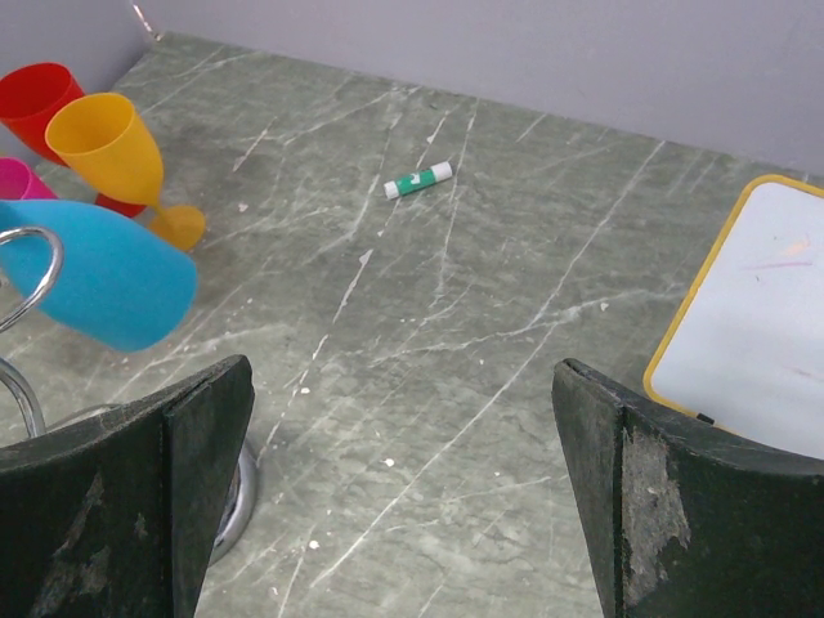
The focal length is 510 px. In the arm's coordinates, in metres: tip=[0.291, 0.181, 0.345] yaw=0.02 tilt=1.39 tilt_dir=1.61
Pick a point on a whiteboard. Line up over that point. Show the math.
Whiteboard: at (739, 357)
Spot straight below the gripper: (454, 509)
Gap right in the picture ≈ 0.243 m
Gap up in the picture ≈ 0.107 m
Picture right, in the arm's axes = (cos(yaw), sin(yaw)) = (cos(0.02), sin(0.02)) = (1.000, 0.020)
Picture up, in the arm's axes = (-sin(yaw), cos(yaw)) = (-0.020, 1.000)
Move = gap right × picture right + gap up × picture up = 0.243 × (1.000, 0.020) + 0.107 × (-0.020, 1.000) = (0.241, 0.112) m
Target = tip + move = (0.291, 0.181) + (0.241, 0.112) = (0.532, 0.293) m
Distance to move = √(0.241² + 0.112²) = 0.266 m
Lined up to begin with (within 0.02 m)? 0.266 ≥ 0.02, so no
